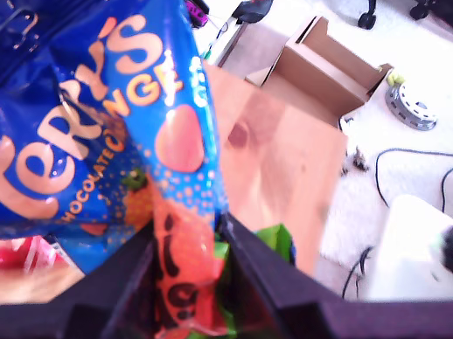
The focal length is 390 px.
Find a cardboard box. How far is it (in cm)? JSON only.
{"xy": [317, 76], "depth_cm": 137.0}
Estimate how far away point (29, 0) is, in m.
0.129
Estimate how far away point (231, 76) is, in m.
0.492
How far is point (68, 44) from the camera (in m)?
0.104
